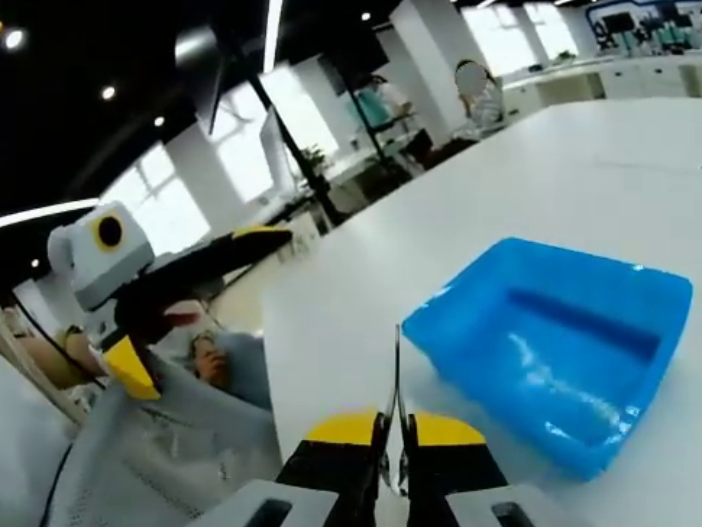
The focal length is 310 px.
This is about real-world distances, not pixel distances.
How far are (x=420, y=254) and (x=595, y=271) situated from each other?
0.891ft

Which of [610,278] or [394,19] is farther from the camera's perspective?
[394,19]

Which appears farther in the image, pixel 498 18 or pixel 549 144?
pixel 498 18

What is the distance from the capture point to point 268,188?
4.11 metres

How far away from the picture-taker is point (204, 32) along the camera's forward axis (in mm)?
517

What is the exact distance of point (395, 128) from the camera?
6.764 ft

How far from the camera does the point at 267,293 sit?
0.63 meters

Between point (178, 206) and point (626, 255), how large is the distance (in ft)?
15.17

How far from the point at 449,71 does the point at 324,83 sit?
5.966 ft

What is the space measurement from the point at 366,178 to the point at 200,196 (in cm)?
259.3

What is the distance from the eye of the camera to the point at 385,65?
3887mm

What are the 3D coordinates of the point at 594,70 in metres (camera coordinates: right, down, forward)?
(2.087, -1.772, 1.659)

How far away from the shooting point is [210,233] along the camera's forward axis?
4045mm

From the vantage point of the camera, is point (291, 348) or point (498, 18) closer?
point (291, 348)

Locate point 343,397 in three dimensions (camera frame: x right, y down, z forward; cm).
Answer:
(-0.9, 12.2, 26.1)

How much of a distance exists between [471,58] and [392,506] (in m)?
4.40

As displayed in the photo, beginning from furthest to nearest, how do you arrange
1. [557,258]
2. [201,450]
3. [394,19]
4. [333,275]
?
[394,19] → [333,275] → [201,450] → [557,258]

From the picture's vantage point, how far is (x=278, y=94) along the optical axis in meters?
3.85

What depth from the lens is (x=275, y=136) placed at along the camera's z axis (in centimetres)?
76.9

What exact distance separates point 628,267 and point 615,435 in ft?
0.33

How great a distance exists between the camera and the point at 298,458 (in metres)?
0.07

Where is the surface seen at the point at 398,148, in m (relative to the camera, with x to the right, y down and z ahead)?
(0.325, -0.824, 2.060)

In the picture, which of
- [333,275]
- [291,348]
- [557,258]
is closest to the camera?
[557,258]
